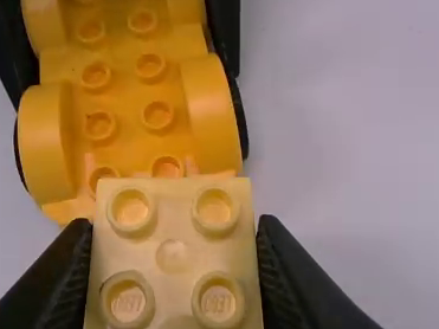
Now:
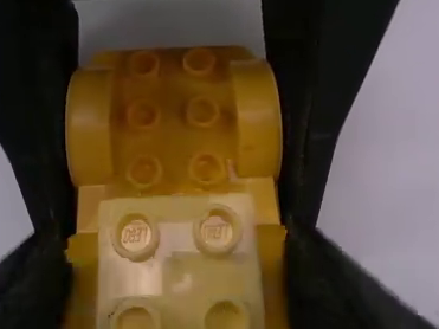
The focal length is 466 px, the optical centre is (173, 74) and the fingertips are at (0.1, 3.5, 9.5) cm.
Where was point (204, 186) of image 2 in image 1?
[142, 35]
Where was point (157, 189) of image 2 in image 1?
[103, 43]
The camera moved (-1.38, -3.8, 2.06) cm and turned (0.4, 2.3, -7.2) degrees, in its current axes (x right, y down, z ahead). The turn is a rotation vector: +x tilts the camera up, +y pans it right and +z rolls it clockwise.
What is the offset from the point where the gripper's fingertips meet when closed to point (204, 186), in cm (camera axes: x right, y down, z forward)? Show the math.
In image 1: (142, 35)
Lens distortion: small
Corrected for the turn = (142, 35) rotated by (-0.4, -2.3, 7.2) degrees = (128, 33)
Disparity in y = 33 - 186 = -153 px
Pixels from centre = 33 - 74 = -41 px
Depth = (focal length * move down - pixels from centre * move ahead) / disparity = (466 * (-3.8) - (-41) * 2.06) / (-153) = (-1770.8 - (-84.46)) / (-153) = -1686.34 / (-153) = 11.0 cm
Right of the camera = (x - centre x) * depth / focal length = (204 - 173) * 11.0 / 466 = 0.7 cm
Down from the camera = (y - centre y) * depth / focal length = (186 - 74) * 11.0 / 466 = 2.6 cm
From the fingertips = (right, down, depth) - fingertips = (0.7, 2.6, 11.0) - (0.1, 3.5, 9.5) = (0.6, -0.9, 1.5) cm
Is that point where the fingertips would close? no
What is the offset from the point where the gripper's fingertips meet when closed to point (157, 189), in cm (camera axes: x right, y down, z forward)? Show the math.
In image 1: (103, 43)
Lens distortion: small
Corrected for the turn = (103, 43) rotated by (-0.4, -2.3, 7.2) degrees = (88, 36)
Disparity in y = 36 - 189 = -153 px
Pixels from centre = 36 - 74 = -38 px
Depth = (focal length * move down - pixels from centre * move ahead) / disparity = (466 * (-3.8) - (-38) * 2.06) / (-153) = (-1770.8 - (-78.28)) / (-153) = -1692.52 / (-153) = 11.1 cm
Right of the camera = (x - centre x) * depth / focal length = (157 - 173) * 11.1 / 466 = -0.4 cm
Down from the camera = (y - centre y) * depth / focal length = (189 - 74) * 11.1 / 466 = 2.7 cm
From the fingertips = (right, down, depth) - fingertips = (-0.4, 2.7, 11.1) - (0.1, 3.5, 9.5) = (-0.5, -0.8, 1.6) cm
Is that point where the fingertips would close? no
